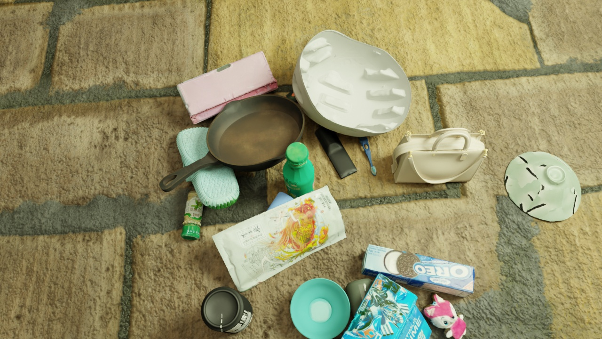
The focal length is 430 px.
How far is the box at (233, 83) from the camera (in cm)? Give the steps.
Edges: (184, 105), (270, 68)
True span ≈ 23.1 cm
Span in the image = √((270 - 184)² + (105 - 68)²) = 94 px
Depth = focal length · true span / span in the image = 430 · 23.1 / 94 = 105.7 cm
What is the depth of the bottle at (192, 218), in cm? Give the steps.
Edges: (195, 190), (188, 240)
True span ≈ 11.4 cm
Span in the image = √((195 - 188)² + (240 - 190)²) = 50 px
Depth = focal length · true span / span in the image = 430 · 11.4 / 50 = 98.0 cm
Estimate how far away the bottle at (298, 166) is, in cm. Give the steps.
Edges: (291, 143), (304, 194)
True span ≈ 11.2 cm
Span in the image = √((304 - 291)² + (194 - 143)²) = 53 px
Depth = focal length · true span / span in the image = 430 · 11.2 / 53 = 90.9 cm
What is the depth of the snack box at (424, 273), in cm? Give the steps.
Edges: (363, 258), (474, 283)
True span ≈ 24.1 cm
Span in the image = √((474 - 363)² + (283 - 258)²) = 114 px
Depth = focal length · true span / span in the image = 430 · 24.1 / 114 = 90.9 cm
